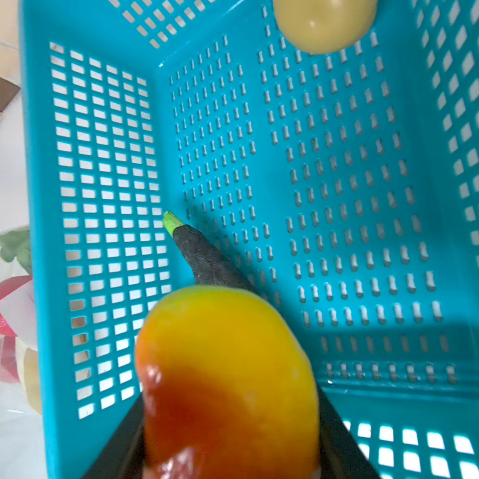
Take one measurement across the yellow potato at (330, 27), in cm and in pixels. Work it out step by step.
True span ≈ 5.0 cm
Edges: (279, 27), (370, 27)
Span in the image = 370 - 279 = 91 px
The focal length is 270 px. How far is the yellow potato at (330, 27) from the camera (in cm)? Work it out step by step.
Distance from the camera = focal length · true span / span in the image = 270 · 5.0 / 91 = 14.8 cm
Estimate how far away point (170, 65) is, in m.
0.258
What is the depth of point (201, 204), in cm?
23.6
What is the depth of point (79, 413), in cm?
17.2
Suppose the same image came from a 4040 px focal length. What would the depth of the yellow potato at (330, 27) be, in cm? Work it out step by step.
Distance from the camera = focal length · true span / span in the image = 4040 · 5.0 / 91 = 222.0 cm
